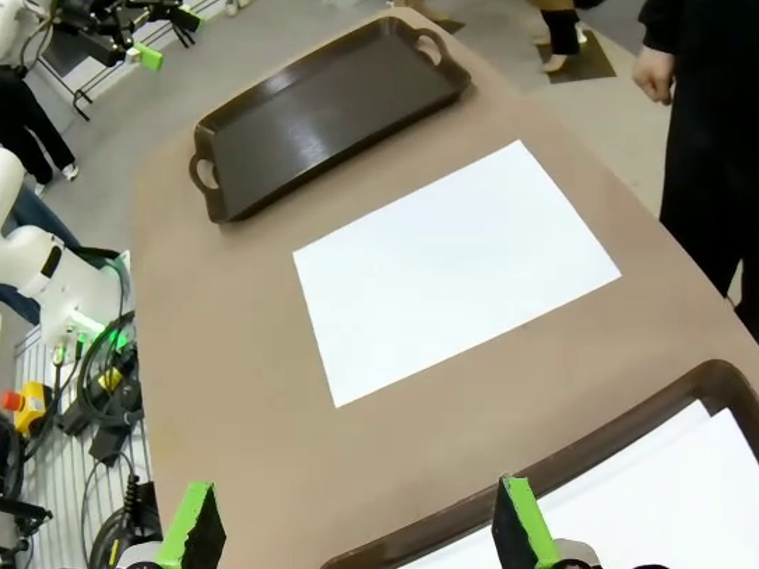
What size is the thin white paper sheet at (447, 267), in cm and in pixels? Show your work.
Physical size ≈ 29.8 cm
Opposite edges: (314, 333), (572, 207)
Size in pixels = sqrt((572 - 314)^2 + (333 - 207)^2) = 287 px
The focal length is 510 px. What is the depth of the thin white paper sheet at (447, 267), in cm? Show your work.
Depth = focal length * physical size / size in pixels = 510 * 29.8 / 287 = 53.0 cm
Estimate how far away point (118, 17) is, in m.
0.436
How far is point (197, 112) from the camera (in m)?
2.857
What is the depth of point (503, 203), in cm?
50.8
